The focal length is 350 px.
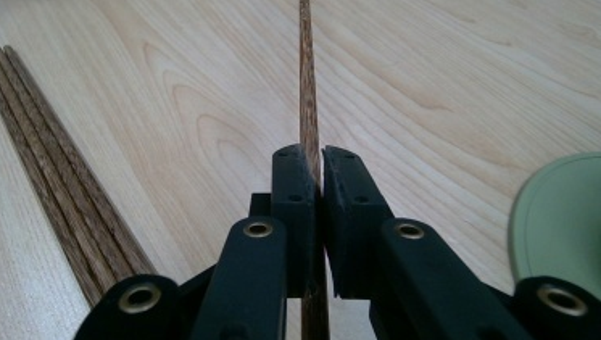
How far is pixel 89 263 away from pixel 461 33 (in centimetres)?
28.4

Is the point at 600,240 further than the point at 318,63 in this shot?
No

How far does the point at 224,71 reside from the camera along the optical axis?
22.0 cm

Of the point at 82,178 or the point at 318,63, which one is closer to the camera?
the point at 82,178

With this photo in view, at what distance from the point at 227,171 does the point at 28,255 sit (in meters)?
0.094

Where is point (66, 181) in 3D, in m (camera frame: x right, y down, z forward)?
(-0.112, 0.005, 0.162)

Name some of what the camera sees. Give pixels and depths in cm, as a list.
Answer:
- green saucer (572, 219): 17.9 cm

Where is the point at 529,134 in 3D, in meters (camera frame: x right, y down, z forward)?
(0.137, -0.021, 0.215)

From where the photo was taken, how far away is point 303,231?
0.080 meters

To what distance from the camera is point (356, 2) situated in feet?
0.911

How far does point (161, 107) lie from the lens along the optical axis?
0.650 feet

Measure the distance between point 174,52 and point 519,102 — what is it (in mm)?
227

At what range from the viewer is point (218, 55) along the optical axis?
0.746 ft

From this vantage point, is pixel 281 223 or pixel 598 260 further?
pixel 598 260

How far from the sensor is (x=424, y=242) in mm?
70

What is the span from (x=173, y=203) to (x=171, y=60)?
0.105 metres

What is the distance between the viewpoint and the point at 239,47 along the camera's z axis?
0.234 meters

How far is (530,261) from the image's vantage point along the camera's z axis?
165 millimetres
